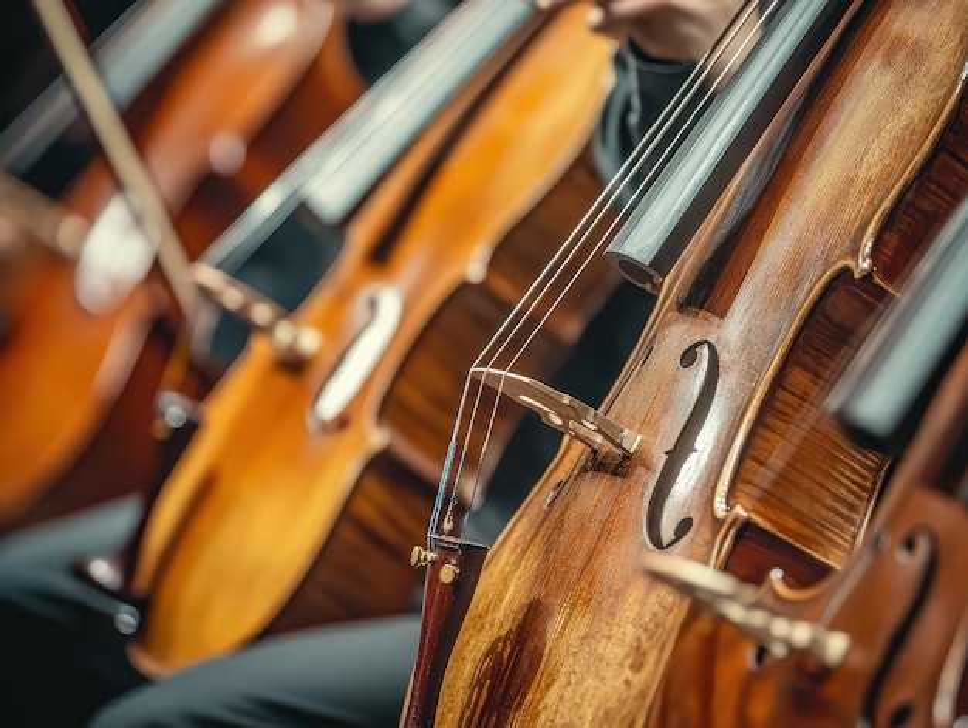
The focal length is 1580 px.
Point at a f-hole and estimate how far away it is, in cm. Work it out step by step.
Location: (682, 450)
Edge pixels: (656, 549), (710, 343)
Apparent size = sqrt((710 - 656)^2 + (549 - 343)^2) = 213 px
True size ≈ 12.5 cm
Depth = focal length * true size / apparent size = 1580 * 12.5 / 213 = 92.7 cm
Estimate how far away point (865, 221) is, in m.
0.965
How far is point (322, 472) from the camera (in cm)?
132.2
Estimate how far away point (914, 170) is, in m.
0.970
